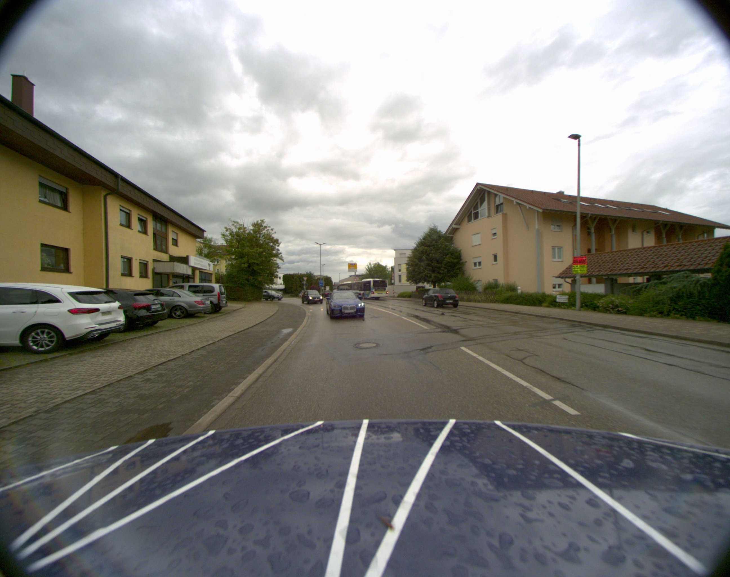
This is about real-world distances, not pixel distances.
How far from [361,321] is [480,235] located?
2298 centimetres

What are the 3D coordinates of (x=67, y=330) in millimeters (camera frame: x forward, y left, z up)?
(5820, 6782, -889)

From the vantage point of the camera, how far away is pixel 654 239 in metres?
28.1

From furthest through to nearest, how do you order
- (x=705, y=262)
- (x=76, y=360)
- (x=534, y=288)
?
(x=534, y=288), (x=705, y=262), (x=76, y=360)

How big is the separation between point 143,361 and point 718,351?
1322 cm

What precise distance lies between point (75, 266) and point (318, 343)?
1320 centimetres

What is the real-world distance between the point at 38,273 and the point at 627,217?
41539mm

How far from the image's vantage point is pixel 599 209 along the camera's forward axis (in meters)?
25.3

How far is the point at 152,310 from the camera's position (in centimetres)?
909

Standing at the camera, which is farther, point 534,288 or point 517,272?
point 517,272

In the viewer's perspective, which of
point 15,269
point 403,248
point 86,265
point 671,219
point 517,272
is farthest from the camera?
point 403,248

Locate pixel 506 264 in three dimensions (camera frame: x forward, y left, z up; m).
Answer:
(26.64, -14.57, 2.80)

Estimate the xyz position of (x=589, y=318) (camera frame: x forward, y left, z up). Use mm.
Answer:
(11027, -9578, -1151)

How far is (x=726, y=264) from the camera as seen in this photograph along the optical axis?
8.87 metres

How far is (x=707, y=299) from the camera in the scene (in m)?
9.39

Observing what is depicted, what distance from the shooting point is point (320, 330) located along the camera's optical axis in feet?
34.8

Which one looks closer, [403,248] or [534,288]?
[534,288]

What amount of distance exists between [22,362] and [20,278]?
7.24 metres

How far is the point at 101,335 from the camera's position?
21.1ft

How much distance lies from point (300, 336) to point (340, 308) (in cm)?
374

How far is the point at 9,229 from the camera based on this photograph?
938cm

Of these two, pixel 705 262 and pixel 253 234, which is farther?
pixel 253 234

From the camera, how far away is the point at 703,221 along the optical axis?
30487 mm
